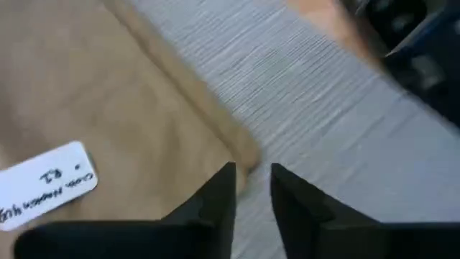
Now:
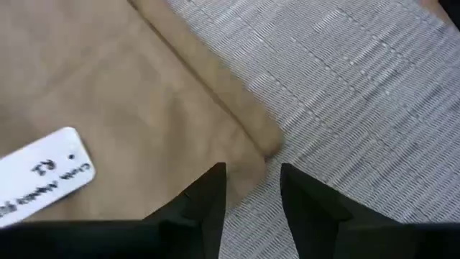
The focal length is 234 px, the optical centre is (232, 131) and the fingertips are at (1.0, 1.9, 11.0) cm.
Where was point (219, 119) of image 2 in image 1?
[209, 139]
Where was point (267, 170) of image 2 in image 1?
[247, 182]
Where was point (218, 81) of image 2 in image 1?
[210, 109]
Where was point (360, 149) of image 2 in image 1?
[322, 166]
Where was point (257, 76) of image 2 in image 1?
[240, 107]
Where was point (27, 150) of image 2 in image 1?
[38, 159]
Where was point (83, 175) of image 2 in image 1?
[87, 183]
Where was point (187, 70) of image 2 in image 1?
[185, 99]
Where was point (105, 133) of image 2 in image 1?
[109, 148]
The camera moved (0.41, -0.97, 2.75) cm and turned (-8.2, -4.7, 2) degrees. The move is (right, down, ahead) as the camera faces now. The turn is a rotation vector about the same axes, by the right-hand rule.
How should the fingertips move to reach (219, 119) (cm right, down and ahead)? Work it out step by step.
In image 1: (209, 139)
Lens distortion: small
Corrected for the turn = (209, 139) rotated by (8.2, 4.7, -2) degrees = (228, 106)
Shift in y = 106 - 119 = -13 px
Pixels from centre = 106 - 131 = -25 px
Depth = (focal length × move down - pixels from centre × move ahead) / shift = (234 × (-0.97) - (-25) × 2.75) / (-13) = (-226.98 - (-68.75)) / (-13) = -158.23 / (-13) = 12.2 cm
Right of the camera = (x - centre x) × depth / focal length = (219 - 232) × 12.2 / 234 = -0.7 cm
Down from the camera = (y - centre y) × depth / focal length = (119 - 131) × 12.2 / 234 = -0.6 cm
Offset = (right, down, depth) - fingertips = (-0.7, -0.6, 12.2) - (1.0, 1.9, 11.0) = (-1.7, -2.5, 1.2) cm
Between the fingers? no
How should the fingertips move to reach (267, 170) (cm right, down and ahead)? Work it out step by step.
In image 1: (247, 182)
Lens distortion: small
Corrected for the turn = (247, 182) rotated by (8.2, 4.7, -2) degrees = (267, 147)
Shift in y = 147 - 170 = -23 px
Pixels from centre = 147 - 131 = 16 px
Depth = (focal length × move down - pixels from centre × move ahead) / shift = (234 × (-0.97) - 16 × 2.75) / (-23) = (-226.98 - 44) / (-23) = -270.98 / (-23) = 11.8 cm
Right of the camera = (x - centre x) × depth / focal length = (267 - 232) × 11.8 / 234 = 1.8 cm
Down from the camera = (y - centre y) × depth / focal length = (170 - 131) × 11.8 / 234 = 2.0 cm
Offset = (right, down, depth) - fingertips = (1.8, 2.0, 11.8) - (1.0, 1.9, 11.0) = (0.8, 0.1, 0.8) cm
Between the fingers? maybe
